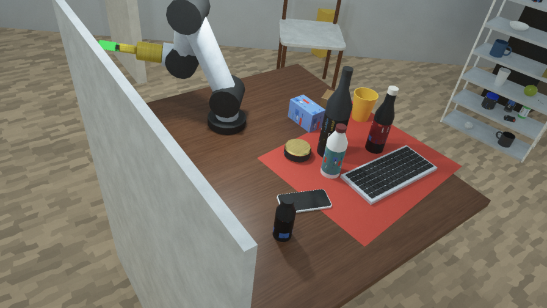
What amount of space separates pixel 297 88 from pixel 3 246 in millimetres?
1479

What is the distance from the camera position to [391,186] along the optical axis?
117.8 cm

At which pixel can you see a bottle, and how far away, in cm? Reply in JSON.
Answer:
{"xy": [336, 109], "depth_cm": 115.4}

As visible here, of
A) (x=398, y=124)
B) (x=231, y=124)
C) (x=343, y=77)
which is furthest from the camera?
(x=398, y=124)

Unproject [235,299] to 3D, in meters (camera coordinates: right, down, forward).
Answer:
(-0.055, 0.212, 0.581)

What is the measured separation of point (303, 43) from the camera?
264.2 cm

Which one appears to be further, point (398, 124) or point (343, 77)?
point (398, 124)

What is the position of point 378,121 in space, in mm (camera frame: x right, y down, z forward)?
(327, -101, 1243)

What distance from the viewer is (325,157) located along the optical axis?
3.843 ft

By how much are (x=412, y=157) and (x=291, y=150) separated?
0.398 m

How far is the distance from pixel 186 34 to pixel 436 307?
1.533 metres

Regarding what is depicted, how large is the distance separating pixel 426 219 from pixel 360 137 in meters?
0.379

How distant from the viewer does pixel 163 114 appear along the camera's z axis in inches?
54.02

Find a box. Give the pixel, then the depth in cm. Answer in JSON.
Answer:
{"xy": [306, 113], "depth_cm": 134.5}

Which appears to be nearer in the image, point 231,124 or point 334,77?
point 231,124

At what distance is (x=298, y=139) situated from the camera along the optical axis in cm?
128.0

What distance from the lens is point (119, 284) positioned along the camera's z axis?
1.701 meters

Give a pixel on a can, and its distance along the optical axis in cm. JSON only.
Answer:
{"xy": [297, 150], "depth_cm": 123.5}

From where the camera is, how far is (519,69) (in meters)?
2.421

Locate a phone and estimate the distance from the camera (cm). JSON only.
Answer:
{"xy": [309, 200], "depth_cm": 111.3}

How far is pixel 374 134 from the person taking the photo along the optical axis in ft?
4.186
